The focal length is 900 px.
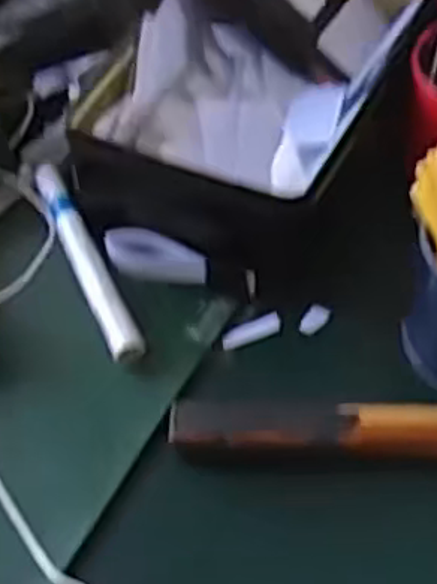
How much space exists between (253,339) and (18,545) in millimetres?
156

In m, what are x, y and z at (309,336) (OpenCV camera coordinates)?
(0.047, 0.023, 0.469)

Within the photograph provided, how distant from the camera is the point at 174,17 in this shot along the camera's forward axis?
1.802 ft

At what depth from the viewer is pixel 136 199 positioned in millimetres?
487

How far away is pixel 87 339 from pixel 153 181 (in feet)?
0.283

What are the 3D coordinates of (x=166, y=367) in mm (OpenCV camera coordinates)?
(-26, 38, 452)

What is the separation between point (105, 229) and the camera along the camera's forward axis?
0.496 meters

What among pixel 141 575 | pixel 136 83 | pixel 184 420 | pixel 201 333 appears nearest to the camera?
pixel 141 575

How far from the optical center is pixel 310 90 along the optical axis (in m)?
0.549

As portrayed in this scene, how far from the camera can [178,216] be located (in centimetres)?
47.6

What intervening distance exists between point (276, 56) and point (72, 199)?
0.489ft

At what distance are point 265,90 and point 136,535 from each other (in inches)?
10.79

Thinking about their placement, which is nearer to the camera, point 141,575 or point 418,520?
point 141,575

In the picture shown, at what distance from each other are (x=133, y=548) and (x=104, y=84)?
271 mm

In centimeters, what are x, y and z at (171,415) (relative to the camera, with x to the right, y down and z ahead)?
(-2.2, 5.8, 42.0)

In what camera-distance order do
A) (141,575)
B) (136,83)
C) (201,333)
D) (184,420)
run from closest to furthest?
(141,575) < (184,420) < (201,333) < (136,83)

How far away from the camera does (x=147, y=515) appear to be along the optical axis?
39.1cm

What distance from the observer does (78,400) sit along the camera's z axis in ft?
1.443

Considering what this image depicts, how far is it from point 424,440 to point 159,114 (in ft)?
0.798

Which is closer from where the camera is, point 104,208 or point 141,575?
point 141,575

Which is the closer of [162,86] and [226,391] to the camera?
[226,391]

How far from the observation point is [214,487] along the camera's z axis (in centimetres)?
39.4

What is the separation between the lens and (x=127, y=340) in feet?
1.499
